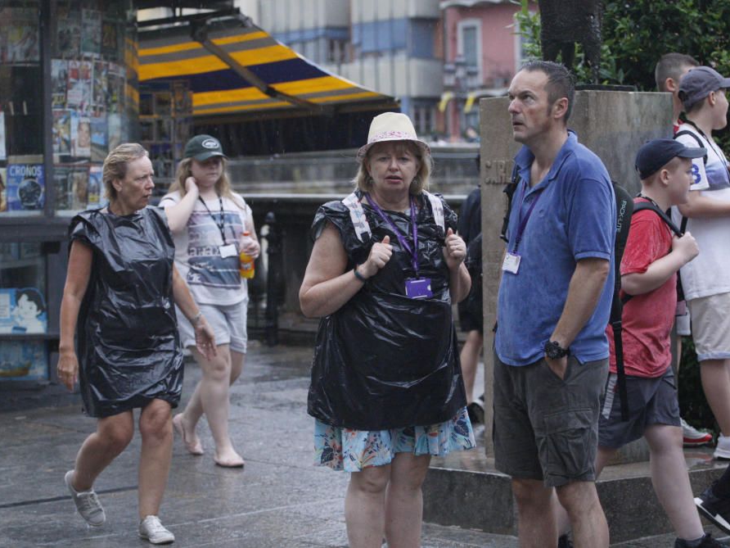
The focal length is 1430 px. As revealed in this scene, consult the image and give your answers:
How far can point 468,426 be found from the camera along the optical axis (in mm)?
5284

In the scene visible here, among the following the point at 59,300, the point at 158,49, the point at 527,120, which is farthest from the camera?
the point at 158,49

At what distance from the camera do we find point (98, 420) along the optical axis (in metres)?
6.37

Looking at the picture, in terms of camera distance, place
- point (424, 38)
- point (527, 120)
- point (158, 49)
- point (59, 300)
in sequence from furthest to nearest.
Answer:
point (424, 38) → point (158, 49) → point (59, 300) → point (527, 120)

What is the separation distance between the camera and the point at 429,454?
17.0 feet

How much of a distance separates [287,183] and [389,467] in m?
35.6

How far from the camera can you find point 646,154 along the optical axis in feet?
18.9

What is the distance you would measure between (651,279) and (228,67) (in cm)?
920

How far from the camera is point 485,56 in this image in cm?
7186

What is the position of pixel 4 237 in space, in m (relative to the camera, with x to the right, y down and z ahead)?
(-2.51, -0.26, 9.94)

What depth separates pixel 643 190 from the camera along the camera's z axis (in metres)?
5.79

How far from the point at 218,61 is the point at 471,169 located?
23.0 metres

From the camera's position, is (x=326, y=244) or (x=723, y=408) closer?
(x=326, y=244)

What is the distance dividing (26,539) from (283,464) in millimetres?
2016

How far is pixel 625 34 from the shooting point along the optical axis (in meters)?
7.74

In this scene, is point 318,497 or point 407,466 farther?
point 318,497

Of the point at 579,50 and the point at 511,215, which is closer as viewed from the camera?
the point at 511,215

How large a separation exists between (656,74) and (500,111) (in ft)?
3.71

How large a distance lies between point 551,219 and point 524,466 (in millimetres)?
873

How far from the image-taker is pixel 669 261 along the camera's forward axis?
18.1ft

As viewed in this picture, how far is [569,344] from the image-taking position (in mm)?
4622

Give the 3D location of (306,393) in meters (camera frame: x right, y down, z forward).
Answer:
(-0.44, 0.89, 10.69)

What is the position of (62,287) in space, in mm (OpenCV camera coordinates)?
(-2149, 99, 10134)
